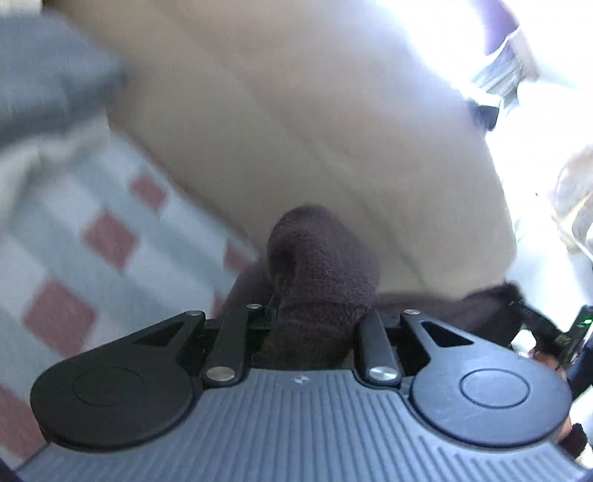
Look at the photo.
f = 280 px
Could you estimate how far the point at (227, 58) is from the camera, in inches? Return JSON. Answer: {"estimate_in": 14.2}
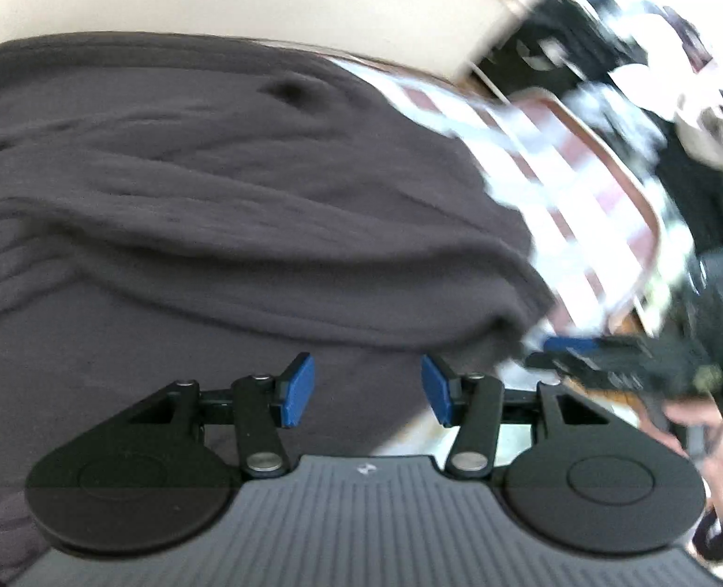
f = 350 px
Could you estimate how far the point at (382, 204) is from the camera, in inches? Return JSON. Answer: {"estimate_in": 11.4}
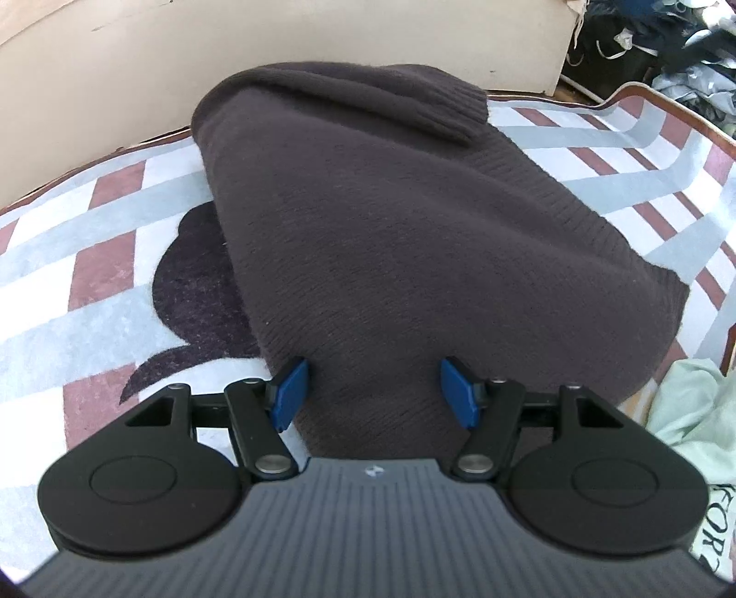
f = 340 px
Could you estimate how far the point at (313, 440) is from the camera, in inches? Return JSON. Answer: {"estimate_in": 5.6}
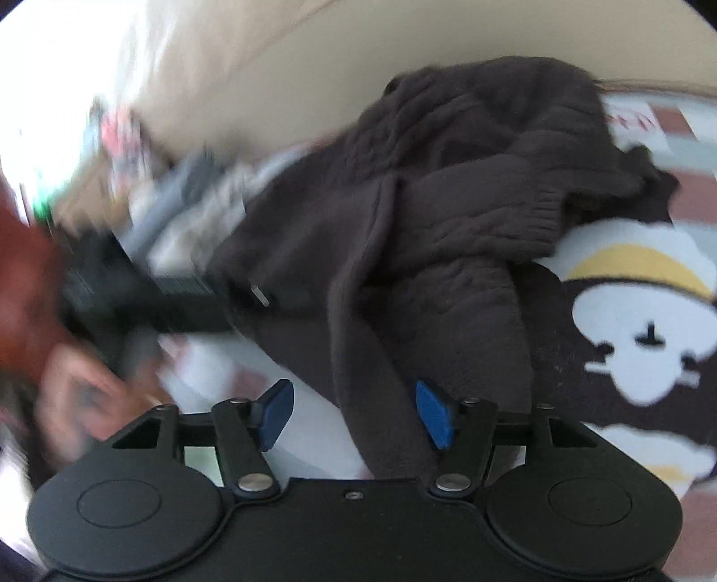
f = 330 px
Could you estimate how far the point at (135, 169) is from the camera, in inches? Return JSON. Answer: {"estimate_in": 28.4}
